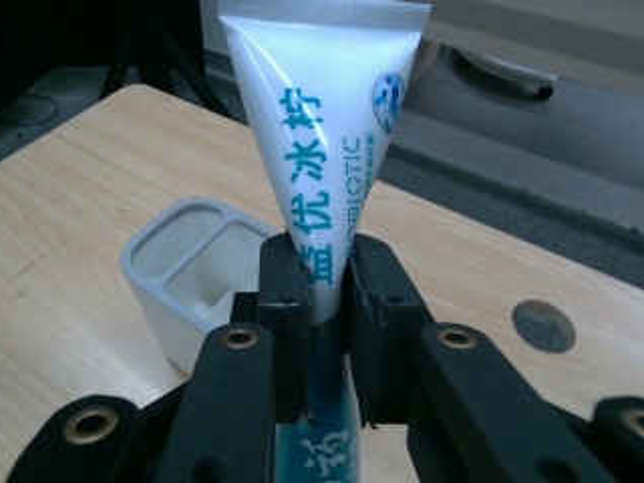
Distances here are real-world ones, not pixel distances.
Query: What's the spatial distance between pixel (431, 353) and pixel (53, 459)?
Result: 53 mm.
Query: Compute the norm of the vector from pixel (449, 220) to pixel (594, 222).
Result: 1134 mm.
Query: pixel (572, 53) or pixel (514, 210) nearer to camera
Result: Pixel (572, 53).
